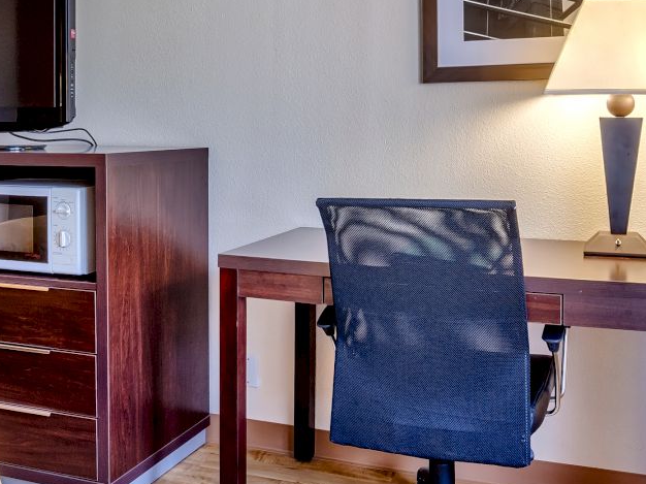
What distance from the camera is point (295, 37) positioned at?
2.84 metres

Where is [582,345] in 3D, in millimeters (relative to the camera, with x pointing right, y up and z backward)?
(770, -307, -2663)

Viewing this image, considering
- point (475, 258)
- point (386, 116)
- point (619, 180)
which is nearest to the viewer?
point (475, 258)

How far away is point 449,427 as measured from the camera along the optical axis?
1967 millimetres

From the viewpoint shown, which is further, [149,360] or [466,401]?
[149,360]

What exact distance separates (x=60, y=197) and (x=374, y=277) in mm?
1012

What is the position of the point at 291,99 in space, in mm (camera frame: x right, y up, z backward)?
(-106, 470, -2858)

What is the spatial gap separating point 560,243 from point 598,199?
0.17 meters

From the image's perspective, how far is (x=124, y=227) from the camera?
2.47 meters

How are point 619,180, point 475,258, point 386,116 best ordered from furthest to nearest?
point 386,116 → point 619,180 → point 475,258

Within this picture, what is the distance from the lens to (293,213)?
2.90 m

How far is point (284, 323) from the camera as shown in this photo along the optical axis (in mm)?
2937

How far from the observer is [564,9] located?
8.34 feet

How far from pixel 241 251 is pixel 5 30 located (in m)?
1.14

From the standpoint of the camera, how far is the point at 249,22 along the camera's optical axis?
289 cm

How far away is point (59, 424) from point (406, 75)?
1490 millimetres

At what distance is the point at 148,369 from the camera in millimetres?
2637

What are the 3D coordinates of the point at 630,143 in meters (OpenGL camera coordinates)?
(0.80, 0.26, -2.32)

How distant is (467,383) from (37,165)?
1370 mm

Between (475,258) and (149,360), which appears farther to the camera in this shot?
(149,360)

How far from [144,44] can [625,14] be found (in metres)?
1.61

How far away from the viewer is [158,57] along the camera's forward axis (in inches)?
119
